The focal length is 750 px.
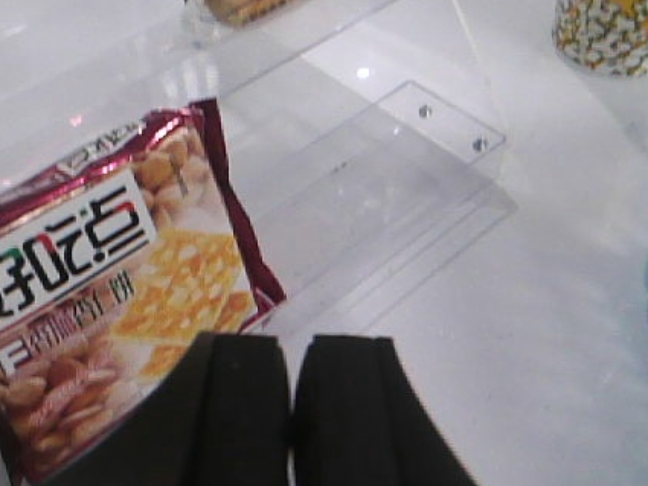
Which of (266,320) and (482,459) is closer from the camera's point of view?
(482,459)

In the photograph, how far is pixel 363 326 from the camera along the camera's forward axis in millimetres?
398

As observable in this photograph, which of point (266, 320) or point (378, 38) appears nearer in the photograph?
point (266, 320)

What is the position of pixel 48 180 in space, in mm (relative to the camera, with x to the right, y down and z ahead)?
(-110, -25, 295)

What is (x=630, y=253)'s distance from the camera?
0.43 metres

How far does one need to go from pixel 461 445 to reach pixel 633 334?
11.4 cm

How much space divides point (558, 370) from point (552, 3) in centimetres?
34.3

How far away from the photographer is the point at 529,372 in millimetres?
380

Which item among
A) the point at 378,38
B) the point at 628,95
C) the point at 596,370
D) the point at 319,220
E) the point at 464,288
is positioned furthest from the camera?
the point at 378,38

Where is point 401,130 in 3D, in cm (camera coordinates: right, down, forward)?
(5.2, -7.6, 50.3)

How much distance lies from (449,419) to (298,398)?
0.27 m

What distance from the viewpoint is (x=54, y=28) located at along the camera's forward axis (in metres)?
0.54

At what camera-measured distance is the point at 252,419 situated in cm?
9.3

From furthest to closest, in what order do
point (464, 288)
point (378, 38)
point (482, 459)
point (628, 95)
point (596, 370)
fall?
point (378, 38) → point (628, 95) → point (464, 288) → point (596, 370) → point (482, 459)

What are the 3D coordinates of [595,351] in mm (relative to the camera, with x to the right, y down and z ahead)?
(137, 55, 388)

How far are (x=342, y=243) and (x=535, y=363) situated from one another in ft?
0.41

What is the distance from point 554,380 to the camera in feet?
1.24

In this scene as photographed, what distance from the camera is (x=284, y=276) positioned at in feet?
1.38

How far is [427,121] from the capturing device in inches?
19.87

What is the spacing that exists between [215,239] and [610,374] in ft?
0.68

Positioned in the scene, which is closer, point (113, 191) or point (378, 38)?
point (113, 191)

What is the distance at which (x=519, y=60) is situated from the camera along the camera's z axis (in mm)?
553

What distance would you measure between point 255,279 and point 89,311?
91 mm
